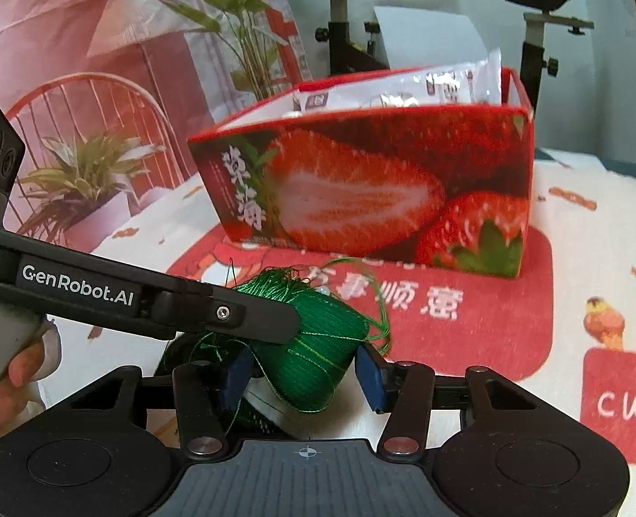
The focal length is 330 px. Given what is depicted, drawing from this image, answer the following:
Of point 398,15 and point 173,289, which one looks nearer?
point 173,289

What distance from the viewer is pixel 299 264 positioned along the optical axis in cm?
31.3

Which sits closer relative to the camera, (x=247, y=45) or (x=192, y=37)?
(x=192, y=37)

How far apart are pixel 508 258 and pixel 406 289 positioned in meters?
0.08

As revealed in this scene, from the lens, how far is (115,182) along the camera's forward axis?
1.719ft

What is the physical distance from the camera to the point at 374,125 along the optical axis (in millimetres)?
211

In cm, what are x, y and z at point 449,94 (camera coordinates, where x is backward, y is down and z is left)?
(-33.0, -18.8, -15.2)

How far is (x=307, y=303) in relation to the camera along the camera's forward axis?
14.9cm

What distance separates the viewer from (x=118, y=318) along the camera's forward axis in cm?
8.5

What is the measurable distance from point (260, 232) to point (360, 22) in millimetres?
898

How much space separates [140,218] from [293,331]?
0.53m

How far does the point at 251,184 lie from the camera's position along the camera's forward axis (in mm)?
305

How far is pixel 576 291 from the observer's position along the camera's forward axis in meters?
0.20

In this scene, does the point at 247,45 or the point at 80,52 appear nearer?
the point at 80,52

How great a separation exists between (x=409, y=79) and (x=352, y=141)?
20.7 centimetres

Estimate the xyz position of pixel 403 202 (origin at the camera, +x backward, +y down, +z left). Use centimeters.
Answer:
(-23.9, -4.2, -6.3)

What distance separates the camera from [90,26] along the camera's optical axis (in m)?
0.39

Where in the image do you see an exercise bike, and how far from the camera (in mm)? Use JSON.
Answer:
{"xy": [339, 5], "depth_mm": 817}
